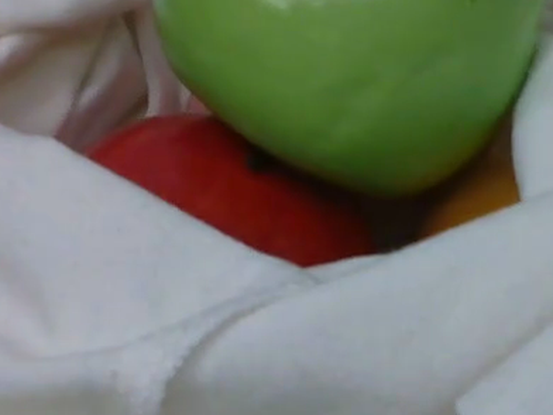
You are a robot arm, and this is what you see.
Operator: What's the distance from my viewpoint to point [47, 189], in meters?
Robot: 0.230 meters.
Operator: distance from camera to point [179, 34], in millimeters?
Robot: 258 millimeters.
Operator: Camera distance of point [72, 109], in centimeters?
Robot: 29.8 centimeters.
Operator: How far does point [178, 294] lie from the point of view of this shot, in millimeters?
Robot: 211 millimeters.
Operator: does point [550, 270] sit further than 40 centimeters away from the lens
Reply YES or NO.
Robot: NO.
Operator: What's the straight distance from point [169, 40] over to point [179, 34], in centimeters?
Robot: 0.5 centimeters.
